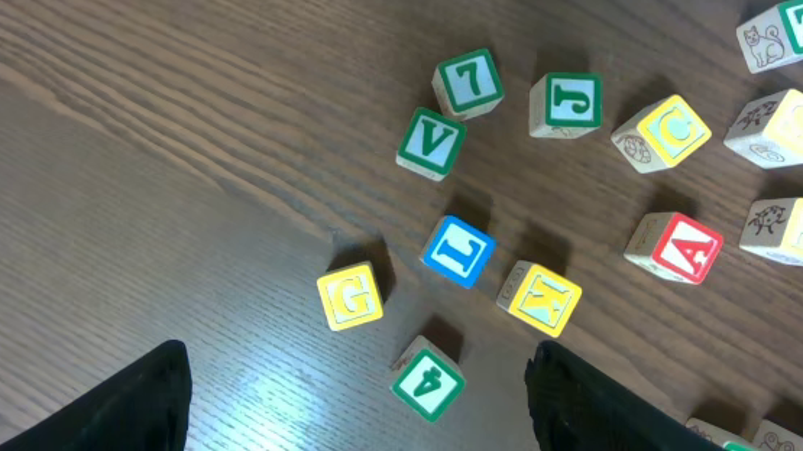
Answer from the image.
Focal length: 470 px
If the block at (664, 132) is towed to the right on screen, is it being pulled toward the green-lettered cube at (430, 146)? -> No
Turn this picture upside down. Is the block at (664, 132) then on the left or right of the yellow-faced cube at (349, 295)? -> Left
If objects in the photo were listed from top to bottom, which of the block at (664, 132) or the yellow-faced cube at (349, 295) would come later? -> The yellow-faced cube
